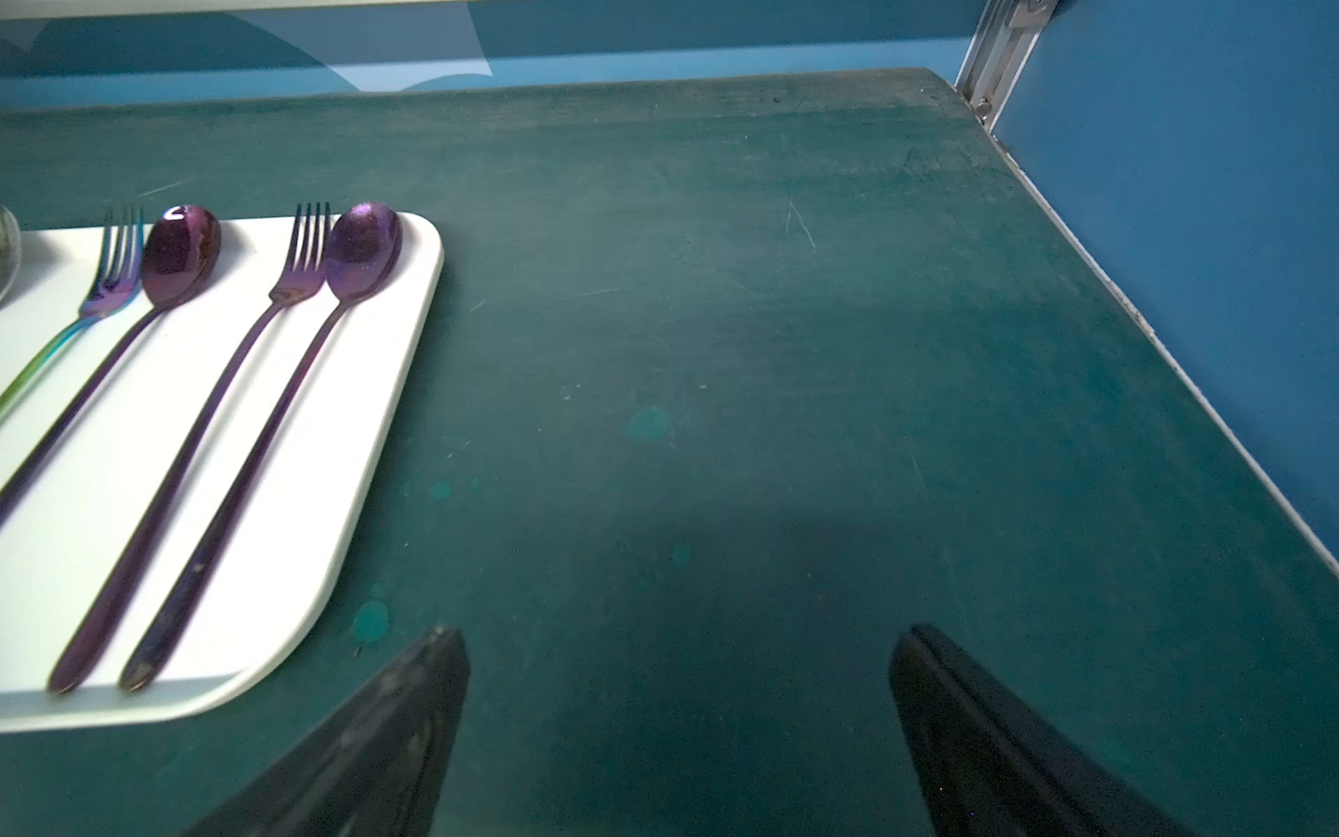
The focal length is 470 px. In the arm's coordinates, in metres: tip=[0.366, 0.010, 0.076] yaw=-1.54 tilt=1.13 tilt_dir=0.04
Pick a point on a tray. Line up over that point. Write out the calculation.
Tray: at (341, 434)
Going straight down, the gripper lands at: (670, 723)
Offset right in the picture: about -0.146 m
Offset up in the picture: about 0.100 m
Picture right, in the arm's axes = (cos(yaw), sin(yaw)) = (cos(-1.54), sin(-1.54)) = (0.031, -1.000)
Picture up, in the arm's axes = (-sin(yaw), cos(yaw)) = (1.000, 0.031)
Move = offset right * picture right + offset up * picture up = -0.146 * (0.031, -1.000) + 0.100 * (1.000, 0.031) = (0.095, 0.149) m
Goal = tip + move = (0.366, 0.010) + (0.095, 0.149) = (0.461, 0.159) m
Distance to move = sqrt(0.095^2 + 0.149^2) = 0.177 m
Lined up already (within 0.02 m)? 0.177 >= 0.02, so no
